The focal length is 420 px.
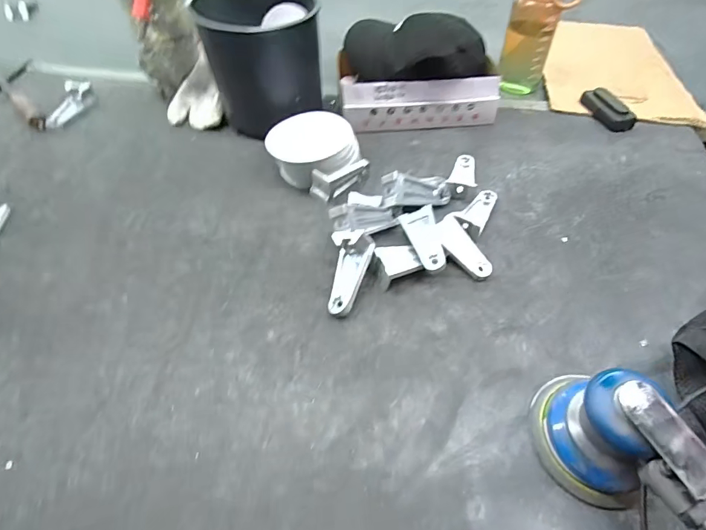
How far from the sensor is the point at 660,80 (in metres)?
0.810

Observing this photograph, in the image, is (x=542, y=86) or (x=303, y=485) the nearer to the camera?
(x=303, y=485)

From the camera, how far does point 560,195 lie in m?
0.598

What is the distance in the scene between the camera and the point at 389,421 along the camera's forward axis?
401 millimetres

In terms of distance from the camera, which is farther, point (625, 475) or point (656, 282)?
point (656, 282)

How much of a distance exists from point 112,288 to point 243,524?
308 millimetres

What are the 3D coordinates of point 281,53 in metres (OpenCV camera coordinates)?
(-0.098, -0.302, 0.609)

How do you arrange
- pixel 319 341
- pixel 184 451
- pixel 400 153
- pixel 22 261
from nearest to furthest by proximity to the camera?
pixel 184 451
pixel 319 341
pixel 22 261
pixel 400 153

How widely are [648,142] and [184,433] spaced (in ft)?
2.635

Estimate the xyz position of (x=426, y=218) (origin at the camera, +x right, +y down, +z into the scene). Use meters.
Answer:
(0.095, -0.059, 0.523)

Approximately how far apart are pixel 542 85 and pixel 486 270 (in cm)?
53.3

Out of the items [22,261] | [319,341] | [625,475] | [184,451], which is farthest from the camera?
[22,261]

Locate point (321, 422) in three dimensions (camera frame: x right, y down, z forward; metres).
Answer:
(-0.028, 0.150, 0.403)

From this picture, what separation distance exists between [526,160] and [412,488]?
0.516 metres

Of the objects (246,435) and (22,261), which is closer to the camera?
(246,435)

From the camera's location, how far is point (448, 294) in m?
0.491

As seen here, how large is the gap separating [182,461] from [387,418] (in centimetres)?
18.5

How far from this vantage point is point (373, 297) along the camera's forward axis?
493 millimetres

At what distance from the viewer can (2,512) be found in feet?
1.206

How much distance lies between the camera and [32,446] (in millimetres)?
401

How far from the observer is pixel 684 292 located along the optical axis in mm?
481

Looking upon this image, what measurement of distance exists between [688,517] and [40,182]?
82.3 cm

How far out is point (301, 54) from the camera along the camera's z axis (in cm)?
63.1
